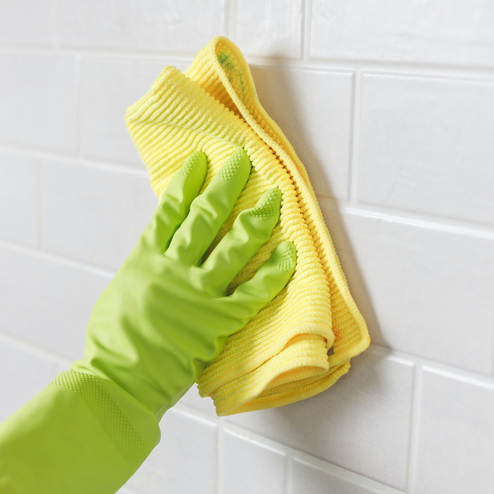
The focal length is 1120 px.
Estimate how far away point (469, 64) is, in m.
0.741
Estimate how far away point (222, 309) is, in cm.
80.6
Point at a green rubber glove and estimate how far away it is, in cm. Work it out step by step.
Position in the image: (186, 289)
Opposite edges: (121, 387), (250, 163)
Size in pixels = √((250 − 121)² + (387 − 163)²) = 258 px
Physical size ≈ 18.8 cm
Distance = focal length × physical size / size in pixels = 1120 × 18.8 / 258 = 81.6 cm
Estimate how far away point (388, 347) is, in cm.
81.0
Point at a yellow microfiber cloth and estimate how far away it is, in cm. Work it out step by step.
Position in the image: (318, 278)
Opposite edges: (195, 58), (312, 394)
Size in pixels = √((312 − 195)² + (394 − 58)²) = 356 px
Physical size ≈ 26.1 cm
Distance = focal length × physical size / size in pixels = 1120 × 26.1 / 356 = 82.1 cm
